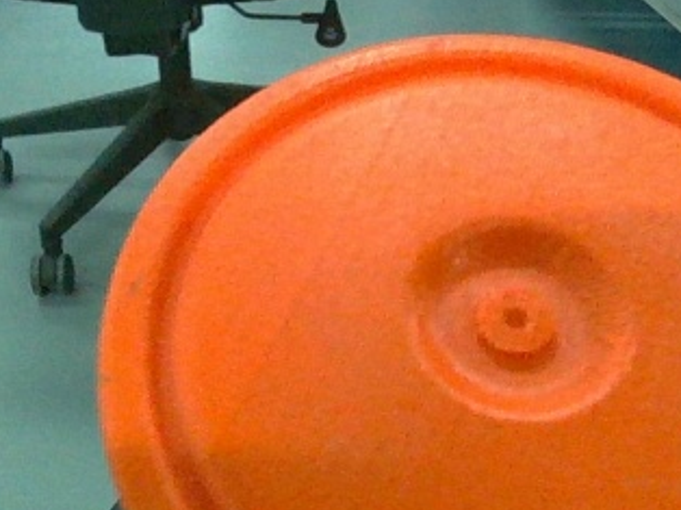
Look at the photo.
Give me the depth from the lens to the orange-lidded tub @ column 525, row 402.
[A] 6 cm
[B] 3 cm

A

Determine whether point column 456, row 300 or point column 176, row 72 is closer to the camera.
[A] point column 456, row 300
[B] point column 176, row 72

A

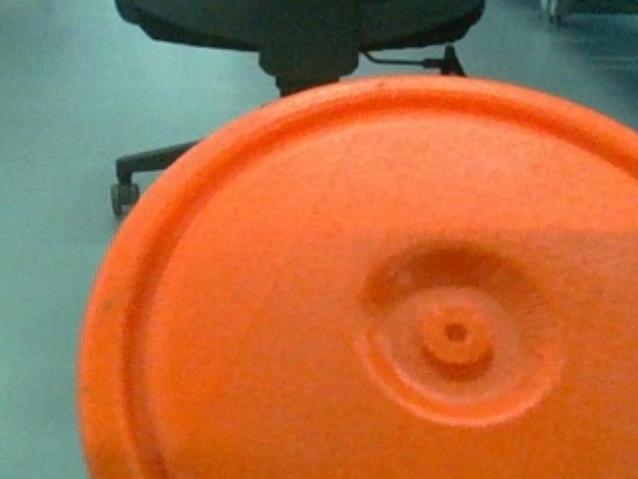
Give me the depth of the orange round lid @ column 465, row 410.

6 cm

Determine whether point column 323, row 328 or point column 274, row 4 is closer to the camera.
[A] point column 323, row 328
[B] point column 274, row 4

A

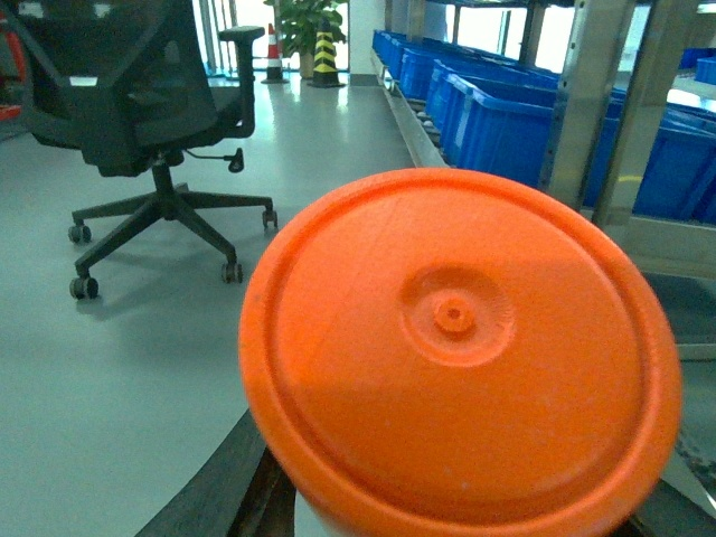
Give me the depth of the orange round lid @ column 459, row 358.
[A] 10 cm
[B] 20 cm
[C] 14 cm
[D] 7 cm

D

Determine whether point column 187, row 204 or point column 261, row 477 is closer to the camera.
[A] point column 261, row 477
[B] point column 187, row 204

A

